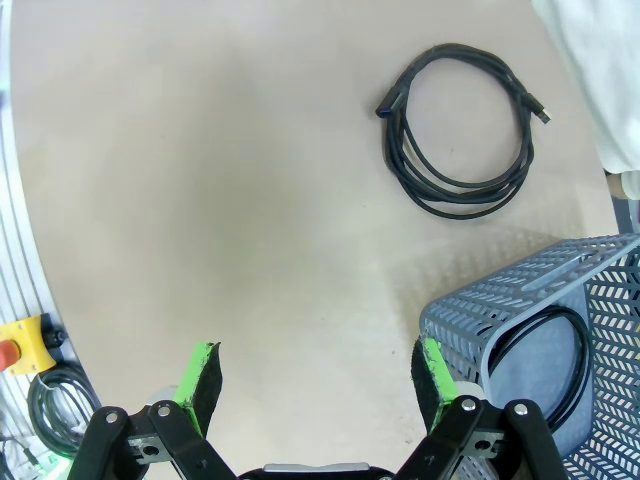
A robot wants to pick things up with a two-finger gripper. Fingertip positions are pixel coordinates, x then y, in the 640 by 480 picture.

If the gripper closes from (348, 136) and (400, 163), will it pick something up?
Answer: No

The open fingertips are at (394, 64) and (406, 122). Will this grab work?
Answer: No

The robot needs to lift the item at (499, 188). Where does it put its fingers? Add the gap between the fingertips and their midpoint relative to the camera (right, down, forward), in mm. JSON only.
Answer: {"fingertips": [[489, 165], [512, 210]], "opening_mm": 48, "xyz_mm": [170, -56, 306]}

